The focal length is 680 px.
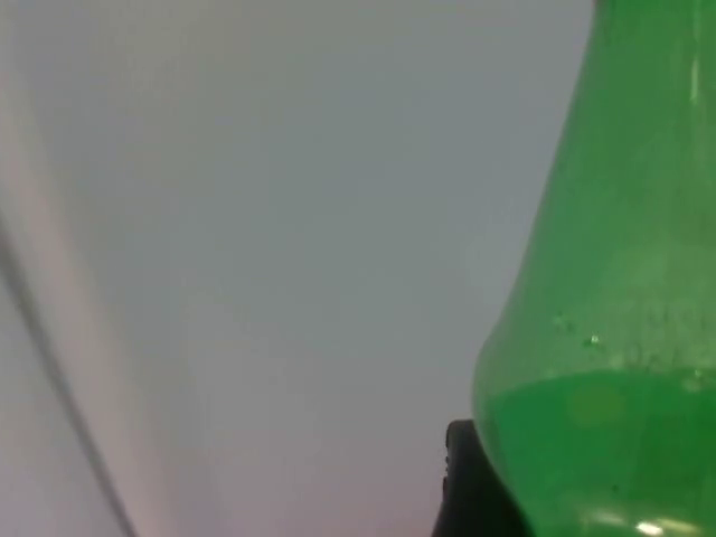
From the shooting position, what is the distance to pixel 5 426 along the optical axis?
230mm

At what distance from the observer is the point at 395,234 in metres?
0.324

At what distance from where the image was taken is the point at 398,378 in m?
0.359

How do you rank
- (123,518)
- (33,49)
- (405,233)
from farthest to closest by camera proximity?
(405,233)
(123,518)
(33,49)

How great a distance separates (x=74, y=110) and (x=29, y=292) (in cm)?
6.0

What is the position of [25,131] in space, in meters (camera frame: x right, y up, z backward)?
(-0.102, 0.045, -0.210)

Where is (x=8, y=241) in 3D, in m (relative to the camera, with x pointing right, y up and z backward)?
(-0.110, 0.012, -0.216)

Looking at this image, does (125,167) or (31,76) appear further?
(125,167)

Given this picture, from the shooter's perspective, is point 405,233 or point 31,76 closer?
point 31,76

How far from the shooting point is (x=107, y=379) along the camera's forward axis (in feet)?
0.822

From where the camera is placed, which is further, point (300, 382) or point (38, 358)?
point (300, 382)

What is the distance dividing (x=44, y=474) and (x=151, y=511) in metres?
0.051

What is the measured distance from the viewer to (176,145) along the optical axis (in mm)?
245

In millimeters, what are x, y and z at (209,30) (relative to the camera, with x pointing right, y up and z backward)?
(-53, 87, -242)

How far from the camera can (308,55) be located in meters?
0.271

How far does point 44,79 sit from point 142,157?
1.54 inches

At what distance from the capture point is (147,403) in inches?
10.41

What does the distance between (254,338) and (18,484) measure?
101 mm

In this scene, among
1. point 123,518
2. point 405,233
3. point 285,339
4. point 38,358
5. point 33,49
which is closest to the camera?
point 33,49

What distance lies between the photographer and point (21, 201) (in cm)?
21.5

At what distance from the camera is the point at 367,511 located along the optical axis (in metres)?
0.376

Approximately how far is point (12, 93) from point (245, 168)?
86 millimetres
